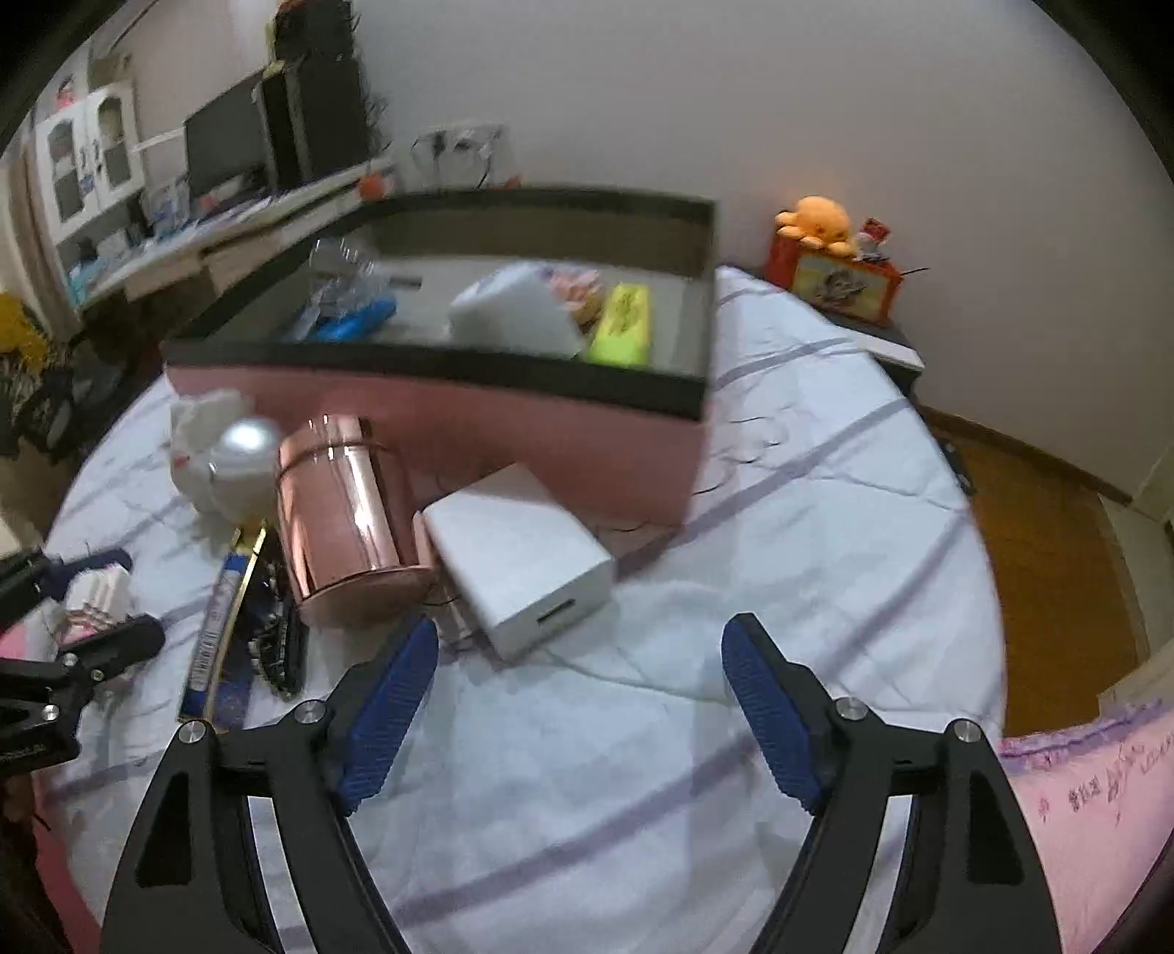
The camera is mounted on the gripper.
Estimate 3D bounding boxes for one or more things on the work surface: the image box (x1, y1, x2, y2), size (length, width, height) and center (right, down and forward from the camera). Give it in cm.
- rose gold metallic cup: [277, 415, 436, 627], [4.9, 4.1, 4.3], [-6.8, 1.4, 12.1] cm
- white rectangular box: [424, 465, 615, 660], [4.8, 3.7, 1.9], [-2.1, 2.4, 12.8] cm

